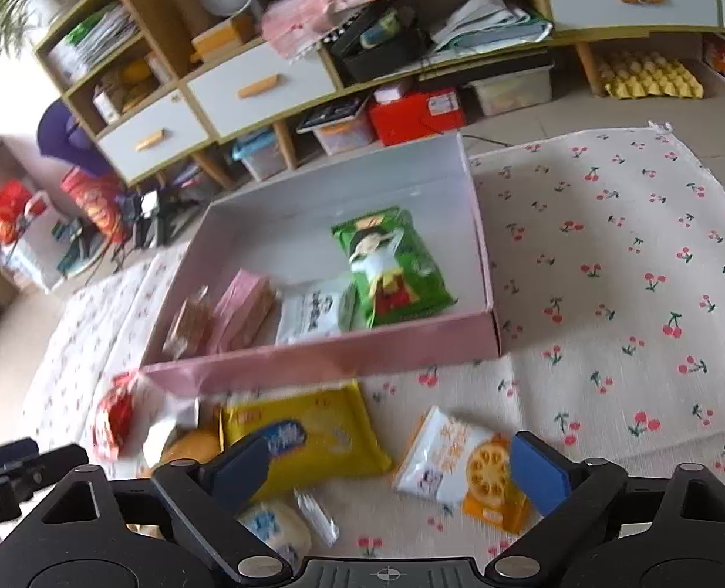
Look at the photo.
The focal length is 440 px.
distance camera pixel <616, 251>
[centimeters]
25.7 cm
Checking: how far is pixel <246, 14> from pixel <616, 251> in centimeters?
110.0 cm
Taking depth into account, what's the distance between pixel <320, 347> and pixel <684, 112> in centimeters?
110.3 cm
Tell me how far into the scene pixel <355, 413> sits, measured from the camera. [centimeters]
24.7 cm
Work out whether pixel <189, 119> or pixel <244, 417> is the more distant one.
pixel <189, 119>
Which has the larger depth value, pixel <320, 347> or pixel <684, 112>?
pixel <684, 112>
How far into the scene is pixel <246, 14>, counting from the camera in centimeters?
95.3 cm
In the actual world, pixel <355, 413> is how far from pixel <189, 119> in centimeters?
111.8 cm
